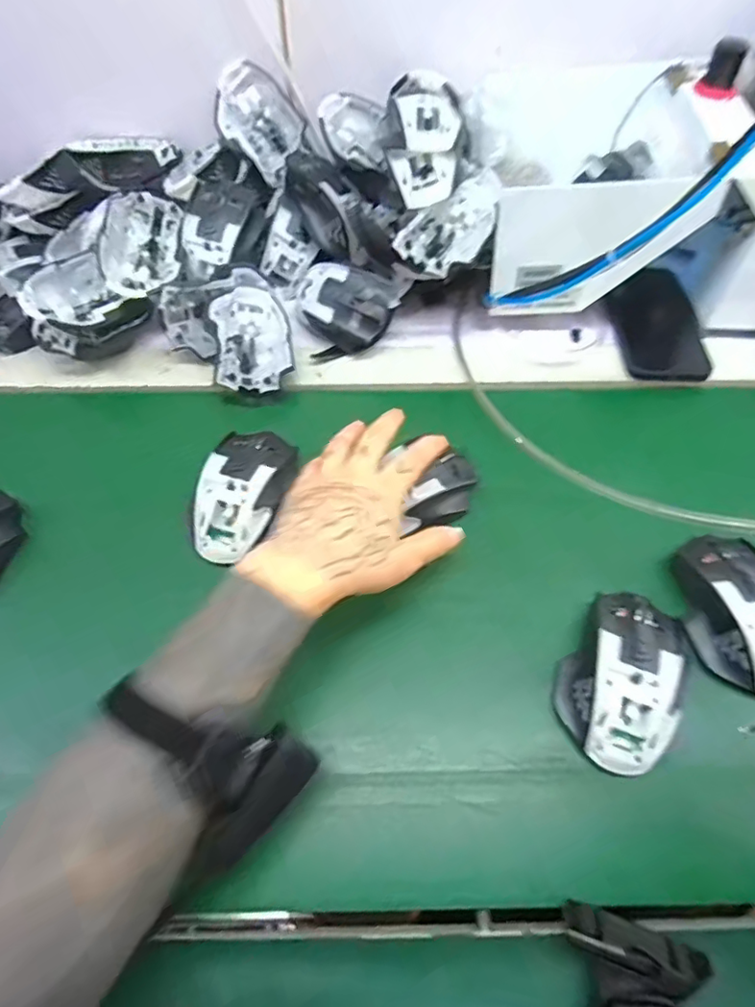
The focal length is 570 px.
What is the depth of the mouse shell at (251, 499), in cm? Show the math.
Edges: (269, 431), (204, 560)
Actual size: about 11.3 cm
Apparent size = sqrt((269 - 204)^2 + (560 - 431)^2) = 144 px
Depth = focal length * actual size / apparent size = 570 * 11.3 / 144 = 44.7 cm
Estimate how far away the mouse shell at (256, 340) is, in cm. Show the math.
Edges: (250, 286), (250, 394)
Actual size: about 9.9 cm
Apparent size = 394 - 286 = 108 px
Depth = focal length * actual size / apparent size = 570 * 9.9 / 108 = 52.2 cm
